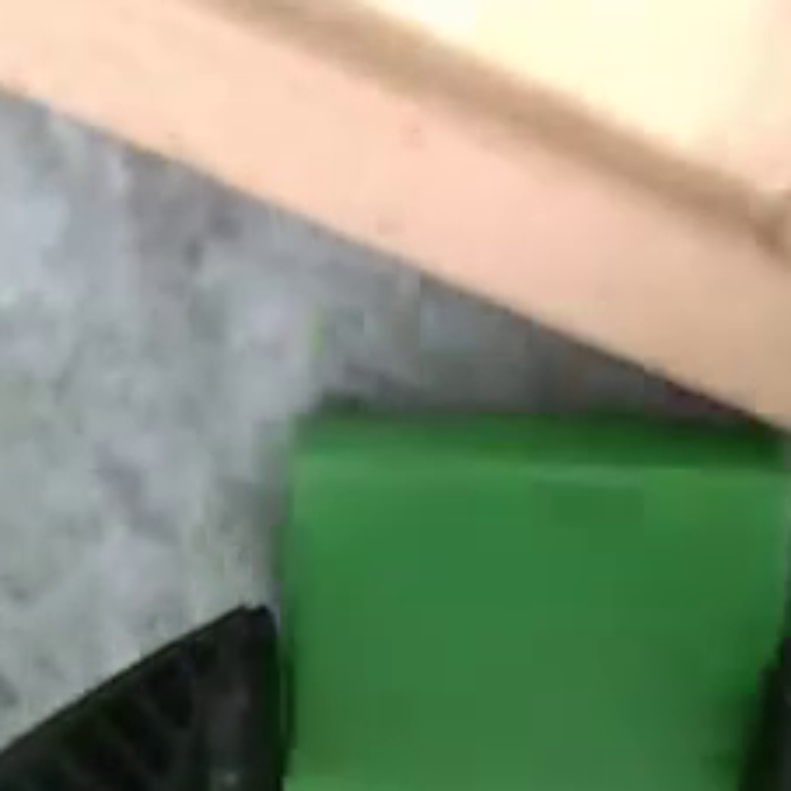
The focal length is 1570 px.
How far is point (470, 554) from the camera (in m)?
0.112
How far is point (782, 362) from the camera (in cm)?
10.5
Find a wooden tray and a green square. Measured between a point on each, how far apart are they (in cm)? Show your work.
Wooden tray: pixel (631, 19), depth ≈ 10.2 cm
Green square: pixel (530, 607), depth ≈ 11.4 cm
Gap across the image ≈ 4.0 cm
Depth gap = 11.4 − 10.2 = 1.2 cm
Total distance = √(gap across the image² + depth gap²) = √(4.0² + 1.2²) = 4.2 cm
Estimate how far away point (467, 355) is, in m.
0.114
